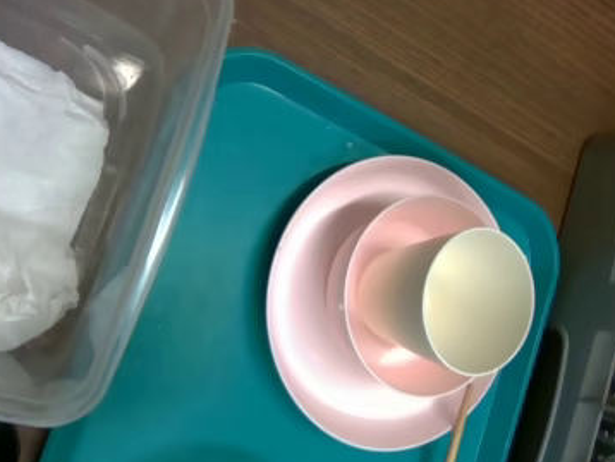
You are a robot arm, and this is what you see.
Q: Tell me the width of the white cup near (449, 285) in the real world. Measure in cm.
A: 9.1
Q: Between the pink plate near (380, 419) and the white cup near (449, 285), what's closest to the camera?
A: white cup
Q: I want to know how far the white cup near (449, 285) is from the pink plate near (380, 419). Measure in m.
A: 0.123
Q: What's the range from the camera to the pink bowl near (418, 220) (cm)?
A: 33.3
